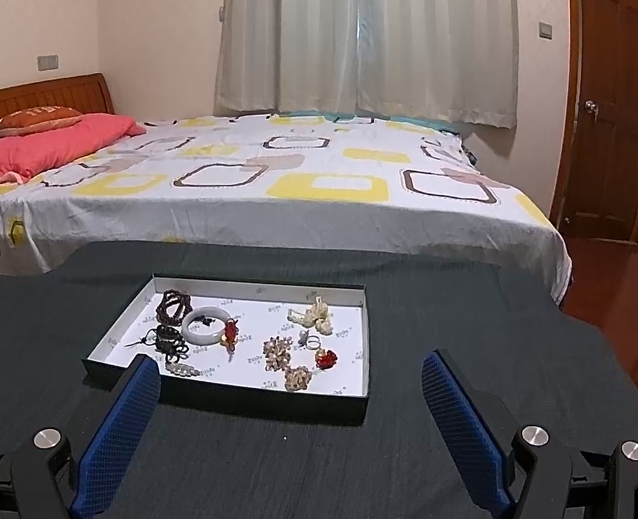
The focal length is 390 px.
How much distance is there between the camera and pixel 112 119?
62.80 inches

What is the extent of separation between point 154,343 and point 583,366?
1.901 ft

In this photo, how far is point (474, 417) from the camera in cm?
8.2

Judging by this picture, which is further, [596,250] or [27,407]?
[596,250]

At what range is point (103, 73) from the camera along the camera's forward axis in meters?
2.04

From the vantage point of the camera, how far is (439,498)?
28.3 centimetres

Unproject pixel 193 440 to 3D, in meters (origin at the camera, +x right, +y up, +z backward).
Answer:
(-0.122, -0.181, -0.337)

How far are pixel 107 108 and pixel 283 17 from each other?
1.29m

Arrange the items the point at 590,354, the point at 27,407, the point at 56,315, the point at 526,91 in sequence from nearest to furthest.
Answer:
1. the point at 27,407
2. the point at 590,354
3. the point at 56,315
4. the point at 526,91

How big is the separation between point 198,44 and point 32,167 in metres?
1.32

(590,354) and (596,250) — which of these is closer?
(590,354)

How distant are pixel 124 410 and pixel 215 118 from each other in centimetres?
225.3

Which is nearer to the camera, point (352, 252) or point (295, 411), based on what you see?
point (295, 411)

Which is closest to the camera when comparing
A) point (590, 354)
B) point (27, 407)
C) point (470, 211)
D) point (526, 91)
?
point (27, 407)

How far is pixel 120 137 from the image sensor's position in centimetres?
163.6

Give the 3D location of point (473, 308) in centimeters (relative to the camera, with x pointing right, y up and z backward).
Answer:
(24.2, -7.5, -56.3)

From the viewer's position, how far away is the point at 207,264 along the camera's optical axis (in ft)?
2.25

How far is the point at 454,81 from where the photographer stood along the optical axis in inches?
70.04

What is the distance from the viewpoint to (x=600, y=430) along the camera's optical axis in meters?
0.32

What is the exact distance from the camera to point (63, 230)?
0.83m

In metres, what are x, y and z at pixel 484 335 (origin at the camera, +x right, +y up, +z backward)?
(0.233, -0.106, -0.497)

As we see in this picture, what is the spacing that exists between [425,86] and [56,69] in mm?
2109

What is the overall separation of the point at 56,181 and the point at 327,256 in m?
0.92
